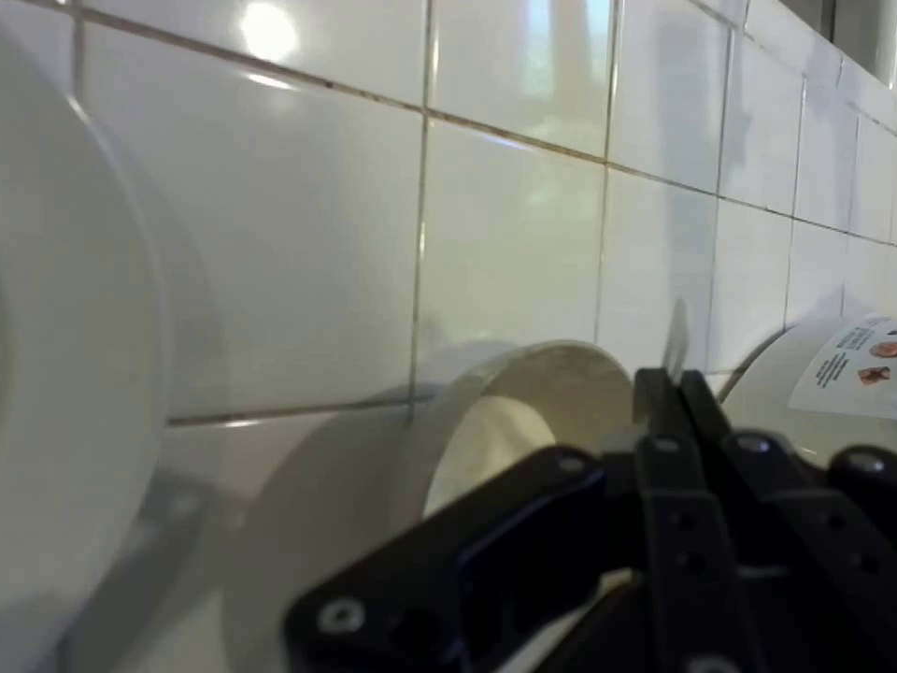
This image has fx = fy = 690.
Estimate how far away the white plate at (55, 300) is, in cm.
16.8
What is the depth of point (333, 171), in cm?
23.6
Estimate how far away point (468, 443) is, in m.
0.276
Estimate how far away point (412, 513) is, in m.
0.214
